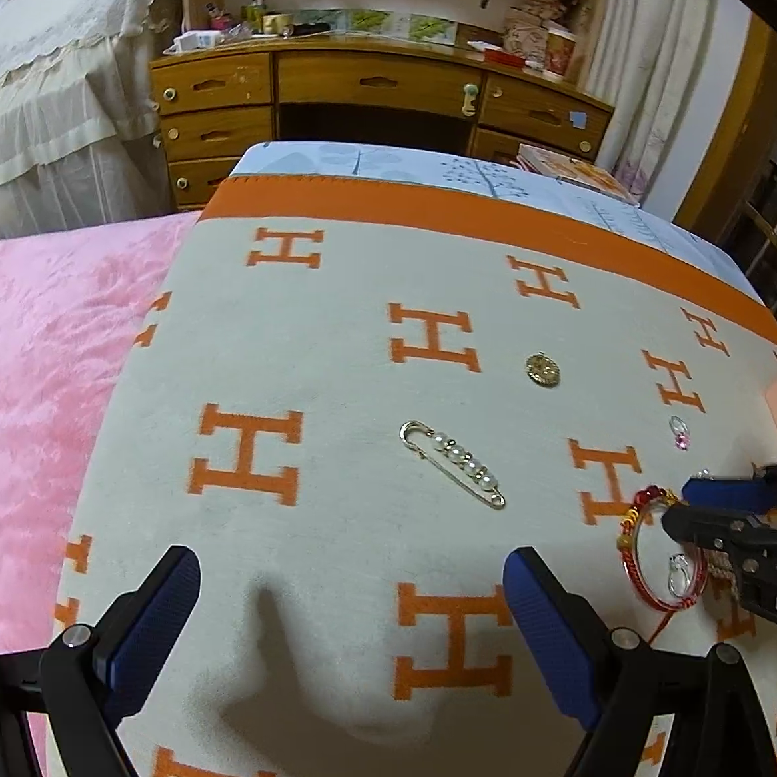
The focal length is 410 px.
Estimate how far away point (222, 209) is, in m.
0.27
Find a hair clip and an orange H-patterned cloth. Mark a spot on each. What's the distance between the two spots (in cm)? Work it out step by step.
Hair clip: at (476, 472), depth ≈ 17.2 cm
Orange H-patterned cloth: at (350, 691), depth ≈ 12.8 cm
Offset in the image plane ≈ 9.4 cm
Depth offset = 17.2 - 12.8 = 4.4 cm
Straight-line distance = √(offset in the image plane² + depth offset²) = √(9.4² + 4.4²) = 10.4 cm
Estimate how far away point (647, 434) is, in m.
0.18
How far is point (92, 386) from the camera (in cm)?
34.5
